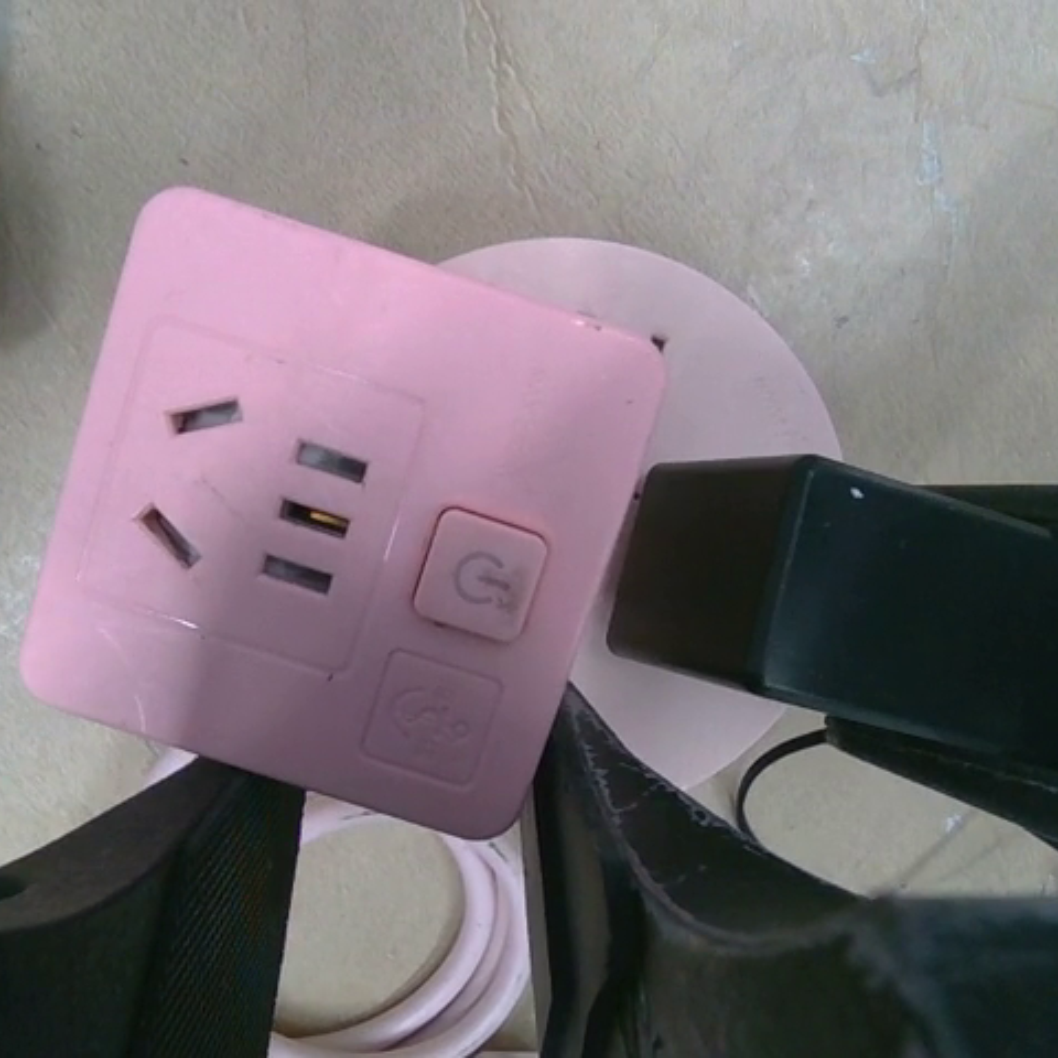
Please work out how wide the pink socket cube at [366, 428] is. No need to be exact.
about 6 cm

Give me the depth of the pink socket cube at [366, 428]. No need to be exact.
about 10 cm

